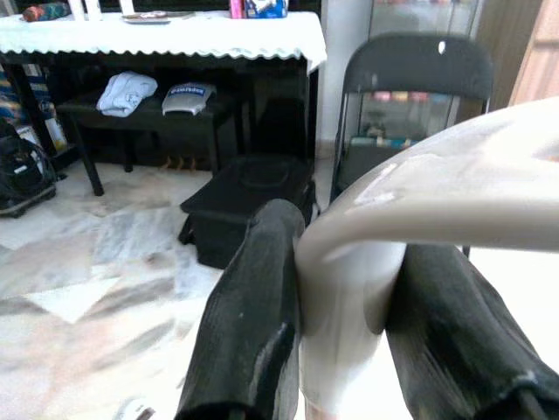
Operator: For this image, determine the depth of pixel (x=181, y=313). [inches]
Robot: Roughly 40.8 inches
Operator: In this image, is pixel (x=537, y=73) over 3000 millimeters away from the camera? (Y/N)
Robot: N
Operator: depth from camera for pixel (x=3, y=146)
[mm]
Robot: Roughly 1354 millimeters
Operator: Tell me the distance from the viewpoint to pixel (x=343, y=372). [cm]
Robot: Roughly 8.6 centimeters
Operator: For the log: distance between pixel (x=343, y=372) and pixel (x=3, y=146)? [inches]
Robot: Roughly 66.4 inches
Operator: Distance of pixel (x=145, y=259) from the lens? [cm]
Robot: Roughly 123.8 centimeters
